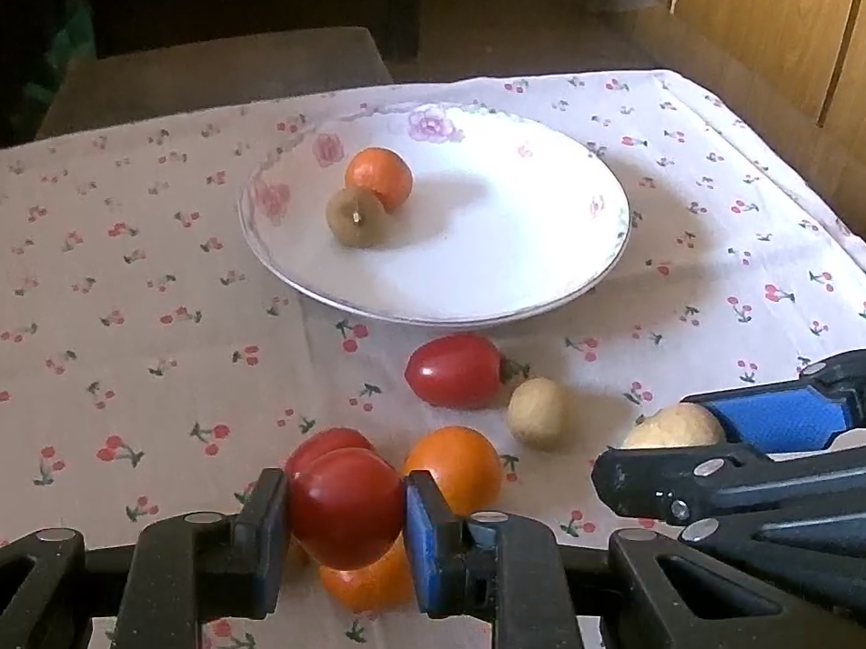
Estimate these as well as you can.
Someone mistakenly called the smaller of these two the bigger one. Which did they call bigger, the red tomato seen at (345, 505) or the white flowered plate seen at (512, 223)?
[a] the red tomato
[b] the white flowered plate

[a]

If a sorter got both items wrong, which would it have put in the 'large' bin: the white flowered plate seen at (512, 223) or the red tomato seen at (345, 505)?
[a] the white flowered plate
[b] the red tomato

[b]

